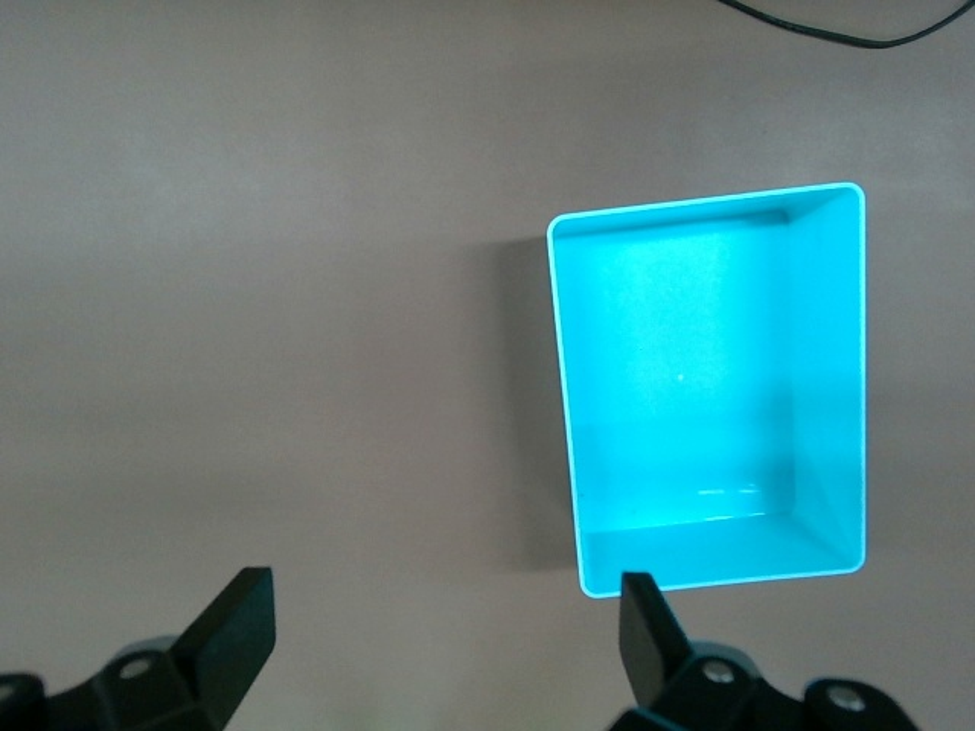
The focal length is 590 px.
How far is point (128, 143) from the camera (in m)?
0.54
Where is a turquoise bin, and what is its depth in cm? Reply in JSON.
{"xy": [712, 312], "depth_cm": 55.1}
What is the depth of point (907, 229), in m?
0.53
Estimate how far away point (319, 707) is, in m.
0.63
